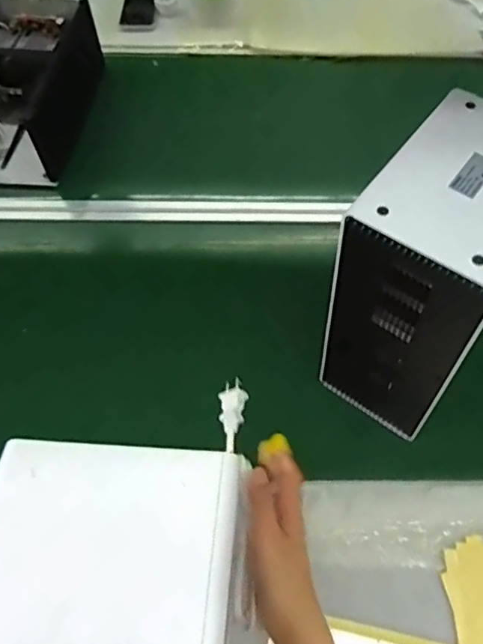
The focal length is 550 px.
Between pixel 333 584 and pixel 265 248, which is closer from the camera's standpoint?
pixel 333 584

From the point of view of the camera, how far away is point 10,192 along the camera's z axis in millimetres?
935

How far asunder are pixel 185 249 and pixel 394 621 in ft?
1.947

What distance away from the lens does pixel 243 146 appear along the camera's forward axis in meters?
1.022

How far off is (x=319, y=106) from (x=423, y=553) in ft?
2.557

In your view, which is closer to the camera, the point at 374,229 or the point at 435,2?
the point at 374,229

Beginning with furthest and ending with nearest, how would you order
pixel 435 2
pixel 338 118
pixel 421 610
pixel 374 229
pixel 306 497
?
pixel 435 2
pixel 338 118
pixel 306 497
pixel 421 610
pixel 374 229

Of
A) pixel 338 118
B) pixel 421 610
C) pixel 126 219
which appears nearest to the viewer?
pixel 421 610

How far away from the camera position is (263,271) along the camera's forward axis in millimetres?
920

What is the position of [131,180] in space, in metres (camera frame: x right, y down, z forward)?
(-0.197, -0.261, 1.002)

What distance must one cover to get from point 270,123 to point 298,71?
12.4 centimetres

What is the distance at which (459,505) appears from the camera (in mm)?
620

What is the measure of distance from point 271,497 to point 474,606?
0.289 m

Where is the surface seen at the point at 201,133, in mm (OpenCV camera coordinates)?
(-75, -361, 1029)

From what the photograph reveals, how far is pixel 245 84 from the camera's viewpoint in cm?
103.9

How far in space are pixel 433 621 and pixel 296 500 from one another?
0.245 metres

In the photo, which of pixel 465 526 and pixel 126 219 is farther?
pixel 126 219

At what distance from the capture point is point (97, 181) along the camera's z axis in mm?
978

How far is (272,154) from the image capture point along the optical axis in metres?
1.015

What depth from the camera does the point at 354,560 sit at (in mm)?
618

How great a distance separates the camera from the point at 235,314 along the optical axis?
96.1 cm

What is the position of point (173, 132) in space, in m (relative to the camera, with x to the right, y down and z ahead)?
(-0.127, -0.363, 1.035)

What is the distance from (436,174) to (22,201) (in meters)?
0.716
